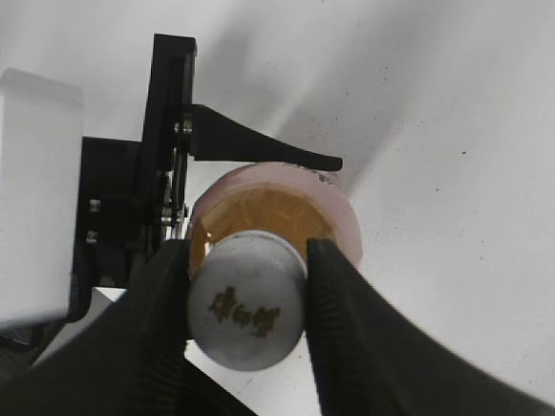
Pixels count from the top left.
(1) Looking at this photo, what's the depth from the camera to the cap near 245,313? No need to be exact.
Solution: 11cm
